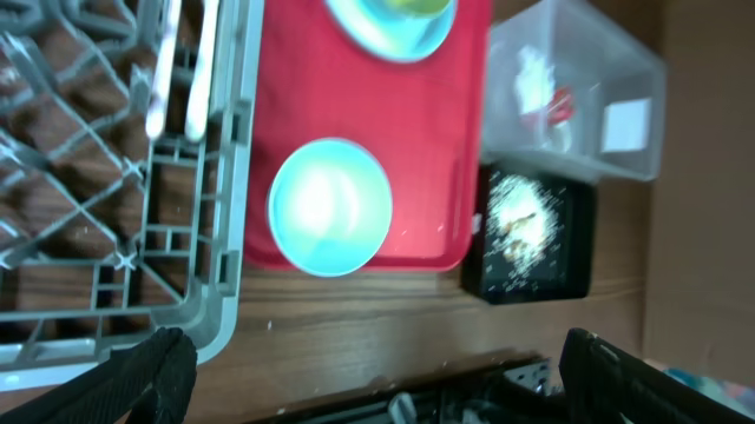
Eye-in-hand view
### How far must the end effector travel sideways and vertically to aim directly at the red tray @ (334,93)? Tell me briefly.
Shift 0.043 meters to the left and 0.011 meters up.

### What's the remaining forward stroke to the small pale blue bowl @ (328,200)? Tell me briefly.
About 0.262 meters, forward only.

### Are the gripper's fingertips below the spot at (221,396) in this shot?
No.

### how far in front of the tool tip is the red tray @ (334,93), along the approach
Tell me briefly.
Around 0.323 meters to go.

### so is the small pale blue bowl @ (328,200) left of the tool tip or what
Yes.

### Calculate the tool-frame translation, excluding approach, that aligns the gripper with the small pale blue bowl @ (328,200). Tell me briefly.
You'd move 0.047 meters to the left and 0.078 meters down.

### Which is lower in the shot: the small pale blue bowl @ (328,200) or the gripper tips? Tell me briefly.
In the shot, the gripper tips appear lower than the small pale blue bowl @ (328,200).

